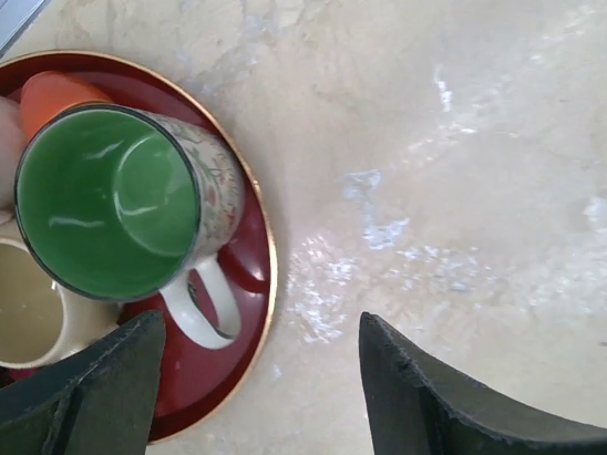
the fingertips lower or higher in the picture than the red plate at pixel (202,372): higher
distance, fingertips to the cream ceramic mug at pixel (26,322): 239 mm
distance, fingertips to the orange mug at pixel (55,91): 251 mm
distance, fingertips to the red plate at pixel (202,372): 245 mm
